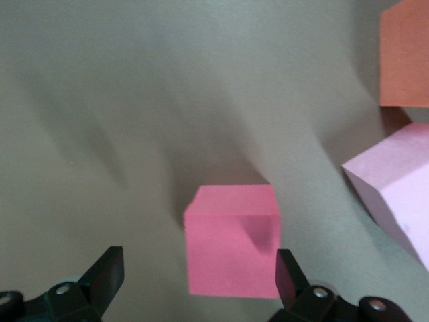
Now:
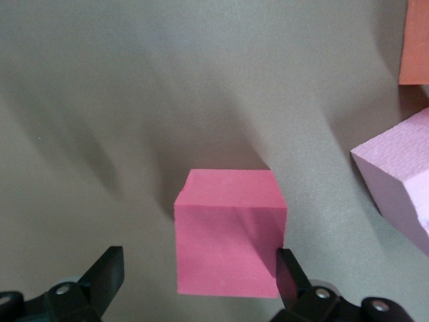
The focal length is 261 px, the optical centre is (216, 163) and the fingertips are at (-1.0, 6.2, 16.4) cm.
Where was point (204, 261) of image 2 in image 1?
[211, 264]
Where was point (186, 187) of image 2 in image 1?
[195, 200]
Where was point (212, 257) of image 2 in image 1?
[218, 260]
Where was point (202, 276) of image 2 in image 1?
[209, 277]
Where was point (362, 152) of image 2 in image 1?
[351, 166]
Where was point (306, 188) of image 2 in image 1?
[304, 200]
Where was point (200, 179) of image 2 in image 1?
[208, 193]
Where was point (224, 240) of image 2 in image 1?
[229, 246]
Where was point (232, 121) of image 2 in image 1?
[234, 139]
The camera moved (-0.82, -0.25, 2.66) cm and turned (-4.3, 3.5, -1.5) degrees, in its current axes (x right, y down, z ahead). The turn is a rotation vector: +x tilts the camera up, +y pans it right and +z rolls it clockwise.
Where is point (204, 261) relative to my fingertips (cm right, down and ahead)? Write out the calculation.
In image 1: (211, 264)
Lens distortion: small
With the camera's turn undone = (211, 264) rotated by (4.3, -3.5, 1.5) degrees = (193, 242)
Disparity in y = 242 - 261 = -19 px
Pixels from centre = 242 - 163 = 79 px
Depth = (focal length × move down - pixels from centre × move ahead) / disparity = (261 × (-0.25) - 79 × 2.66) / (-19) = (-65.25 - 210.14) / (-19) = -275.39 / (-19) = 14.5 cm
Right of the camera = (x - centre x) × depth / focal length = (204 - 216) × 14.5 / 261 = -0.7 cm
Down from the camera = (y - centre y) × depth / focal length = (261 - 163) × 14.5 / 261 = 5.4 cm
Offset = (right, down, depth) - fingertips = (-0.7, 5.4, 14.5) - (-1.0, 6.2, 16.4) = (0.3, -0.8, -1.9) cm
Between the fingers? yes
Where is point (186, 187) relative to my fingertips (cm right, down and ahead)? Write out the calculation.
In image 1: (195, 200)
Lens distortion: small
With the camera's turn undone = (195, 200) rotated by (4.3, -3.5, 1.5) degrees = (178, 180)
Disparity in x = 178 - 186 = -8 px, too small to triangulate
Estimated depth ≈ 15.9 cm
Right of the camera = (x - centre x) × depth / focal length = (186 - 216) × 15.9 / 261 = -1.8 cm
Down from the camera = (y - centre y) × depth / focal length = (187 - 163) × 15.9 / 261 = 1.5 cm
Offset = (right, down, depth) - fingertips = (-1.8, 1.5, 15.9) - (-1.0, 6.2, 16.4) = (-0.8, -4.7, -0.5) cm
Between the fingers? no
